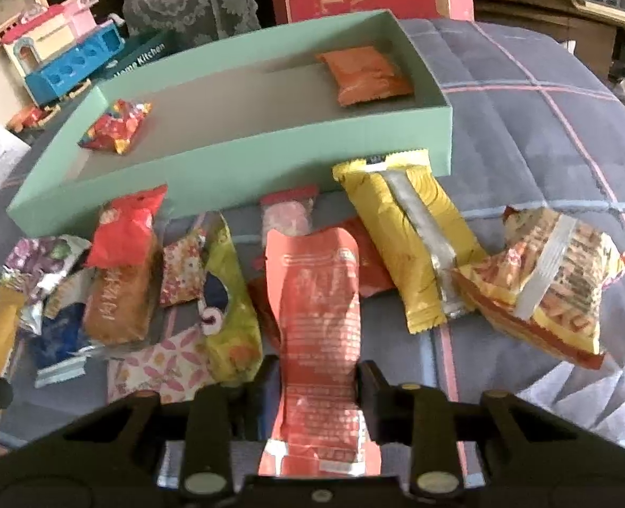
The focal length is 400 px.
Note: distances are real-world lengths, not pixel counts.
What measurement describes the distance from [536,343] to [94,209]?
1.053 ft

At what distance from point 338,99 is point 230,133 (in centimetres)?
10.7

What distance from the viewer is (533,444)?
0.06m

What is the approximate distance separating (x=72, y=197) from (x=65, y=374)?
143mm

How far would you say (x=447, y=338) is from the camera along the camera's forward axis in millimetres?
196

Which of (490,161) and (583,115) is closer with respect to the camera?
(490,161)

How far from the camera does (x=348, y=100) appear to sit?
0.34 m

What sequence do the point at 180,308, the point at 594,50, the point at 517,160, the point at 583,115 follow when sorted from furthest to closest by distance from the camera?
the point at 594,50
the point at 583,115
the point at 517,160
the point at 180,308

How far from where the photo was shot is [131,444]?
6.2 centimetres

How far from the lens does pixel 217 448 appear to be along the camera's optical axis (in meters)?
0.06

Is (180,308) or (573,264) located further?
(180,308)

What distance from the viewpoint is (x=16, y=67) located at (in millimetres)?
680

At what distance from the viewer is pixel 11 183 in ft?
1.48

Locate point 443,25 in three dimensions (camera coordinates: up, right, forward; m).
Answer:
(0.328, 0.184, 0.472)

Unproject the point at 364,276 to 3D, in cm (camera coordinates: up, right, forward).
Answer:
(-1.2, 2.8, 21.0)

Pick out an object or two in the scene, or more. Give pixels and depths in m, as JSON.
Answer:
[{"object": "crinkled orange bag", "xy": [549, 283], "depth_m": 0.150}, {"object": "long red packet", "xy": [313, 293], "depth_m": 0.149}, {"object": "yellow bar", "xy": [405, 239], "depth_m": 0.204}]

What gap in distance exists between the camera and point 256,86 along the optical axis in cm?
42.0

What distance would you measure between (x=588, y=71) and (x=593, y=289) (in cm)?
40.3
